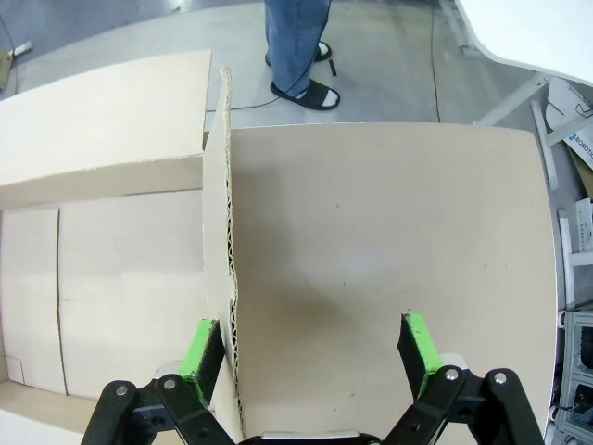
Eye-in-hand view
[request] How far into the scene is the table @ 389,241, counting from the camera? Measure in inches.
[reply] That's 13.9 in.
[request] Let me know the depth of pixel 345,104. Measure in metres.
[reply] I'd estimate 1.265 m.
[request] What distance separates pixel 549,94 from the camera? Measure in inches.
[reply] Pixel 549,94 sits about 45.8 in away.
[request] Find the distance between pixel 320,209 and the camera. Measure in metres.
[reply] Roughly 0.357 m.
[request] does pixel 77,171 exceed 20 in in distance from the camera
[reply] No
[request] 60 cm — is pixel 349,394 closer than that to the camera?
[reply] Yes
